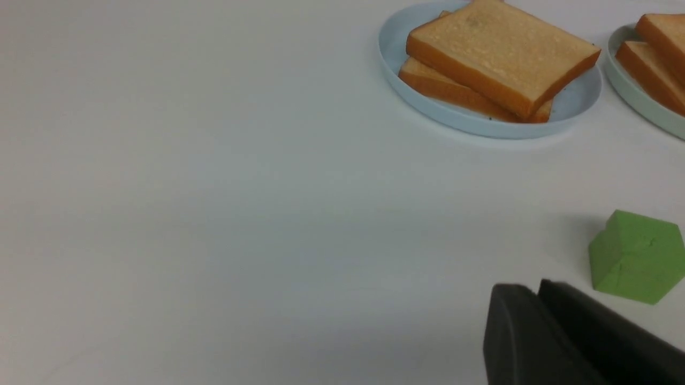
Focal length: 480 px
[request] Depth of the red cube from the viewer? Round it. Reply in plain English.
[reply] The camera can't see the red cube from here.
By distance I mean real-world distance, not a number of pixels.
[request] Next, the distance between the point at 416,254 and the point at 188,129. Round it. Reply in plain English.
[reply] The straight-line distance between the point at 416,254 and the point at 188,129 is 18cm.
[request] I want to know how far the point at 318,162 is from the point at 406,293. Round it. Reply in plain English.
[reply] A string stretched from the point at 318,162 to the point at 406,293 would measure 11cm.
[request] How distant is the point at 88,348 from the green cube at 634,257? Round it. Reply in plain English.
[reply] The distance separating the green cube at 634,257 and the point at 88,348 is roughly 27cm.
